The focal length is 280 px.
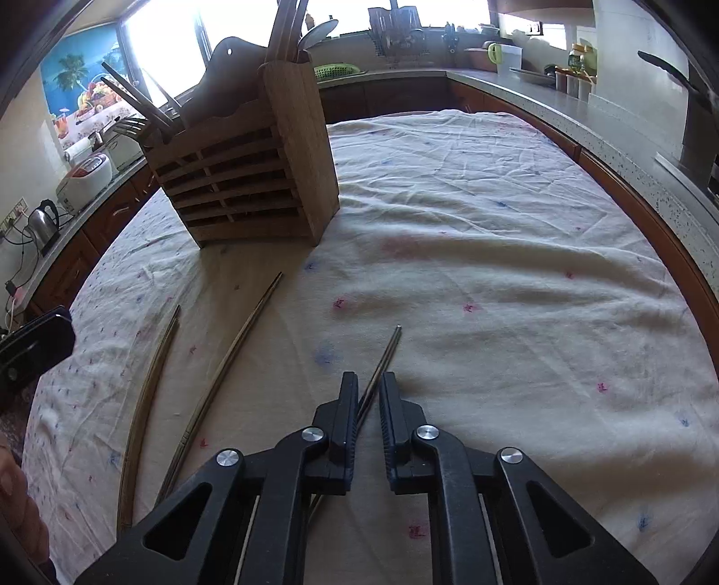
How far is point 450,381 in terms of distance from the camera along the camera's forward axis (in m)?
0.124

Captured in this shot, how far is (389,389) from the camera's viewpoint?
0.107m

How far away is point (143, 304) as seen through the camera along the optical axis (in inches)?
7.98

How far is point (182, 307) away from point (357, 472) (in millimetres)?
181

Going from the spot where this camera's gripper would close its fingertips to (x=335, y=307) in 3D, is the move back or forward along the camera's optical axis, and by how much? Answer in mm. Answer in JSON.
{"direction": "forward", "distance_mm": 34}

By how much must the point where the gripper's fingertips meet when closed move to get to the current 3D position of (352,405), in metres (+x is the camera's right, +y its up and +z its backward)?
(-0.006, 0.001, 0.031)

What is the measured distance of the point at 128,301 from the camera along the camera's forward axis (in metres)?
0.212

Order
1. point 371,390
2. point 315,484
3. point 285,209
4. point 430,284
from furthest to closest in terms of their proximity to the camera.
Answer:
point 285,209 → point 430,284 → point 371,390 → point 315,484

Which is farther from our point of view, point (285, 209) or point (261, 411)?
point (285, 209)

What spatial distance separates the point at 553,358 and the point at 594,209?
0.188m

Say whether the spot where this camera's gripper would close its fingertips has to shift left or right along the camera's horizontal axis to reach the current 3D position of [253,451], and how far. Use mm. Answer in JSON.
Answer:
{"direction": "left", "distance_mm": 56}

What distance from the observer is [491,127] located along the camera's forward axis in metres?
0.343

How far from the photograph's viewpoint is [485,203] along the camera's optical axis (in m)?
0.206

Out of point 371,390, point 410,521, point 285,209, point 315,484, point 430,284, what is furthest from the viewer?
point 285,209

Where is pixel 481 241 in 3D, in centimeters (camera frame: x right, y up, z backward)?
(8.0, 4.6, -17.5)

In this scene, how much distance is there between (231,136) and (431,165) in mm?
205

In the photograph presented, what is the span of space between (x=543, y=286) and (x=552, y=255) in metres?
0.032

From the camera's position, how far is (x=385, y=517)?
90mm

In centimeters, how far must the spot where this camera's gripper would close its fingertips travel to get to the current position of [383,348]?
2.2

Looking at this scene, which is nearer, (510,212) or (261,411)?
(261,411)

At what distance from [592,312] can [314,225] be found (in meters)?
0.200

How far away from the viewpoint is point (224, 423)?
4.96 inches

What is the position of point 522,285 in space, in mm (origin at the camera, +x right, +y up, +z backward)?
(96, 14, -149)

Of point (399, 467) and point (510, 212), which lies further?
point (510, 212)

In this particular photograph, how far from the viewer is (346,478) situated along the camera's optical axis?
6.7cm

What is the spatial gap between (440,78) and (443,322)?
1213mm

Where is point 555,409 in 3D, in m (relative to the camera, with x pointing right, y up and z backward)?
(0.090, -0.047, -0.102)
